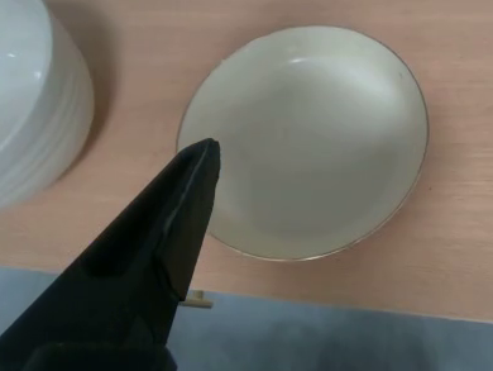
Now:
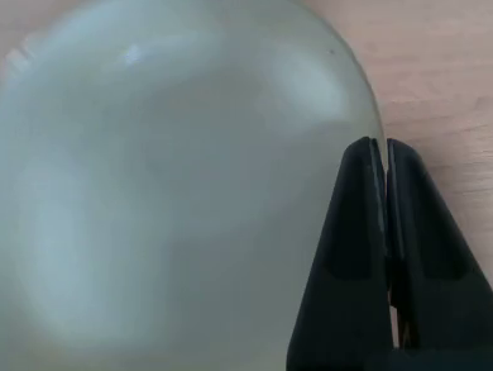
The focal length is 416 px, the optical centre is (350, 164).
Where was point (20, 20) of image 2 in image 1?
[226, 39]
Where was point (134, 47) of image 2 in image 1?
[288, 59]
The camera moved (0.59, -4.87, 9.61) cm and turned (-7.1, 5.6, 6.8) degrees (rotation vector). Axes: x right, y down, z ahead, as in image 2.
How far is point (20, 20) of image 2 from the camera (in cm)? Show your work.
Match in image 1: (226, 39)
Lens distortion: small
Without the rotation = (226, 39) rotated by (7.1, -5.6, -6.8) degrees = (155, -6)
Shift in x = 155 - 20 = 135 px
Pixels from centre = 155 - 350 = -195 px
Depth = (focal length * move right - pixels from centre * move ahead) / shift = (416 * 0.59 - (-195) * 9.61) / 135 = (245.44 - (-1873.95)) / 135 = 2119.39 / 135 = 15.7 cm
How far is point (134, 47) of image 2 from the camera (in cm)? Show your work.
Match in image 1: (288, 59)
Lens distortion: small
Without the rotation = (288, 59) rotated by (7.1, -5.6, -6.8) degrees = (226, 10)
Shift in x = 226 - 134 = 92 px
Pixels from centre = 226 - 350 = -124 px
Depth = (focal length * move right - pixels from centre * move ahead) / shift = (416 * 0.59 - (-124) * 9.61) / 92 = (245.44 - (-1191.64)) / 92 = 1437.08 / 92 = 15.6 cm
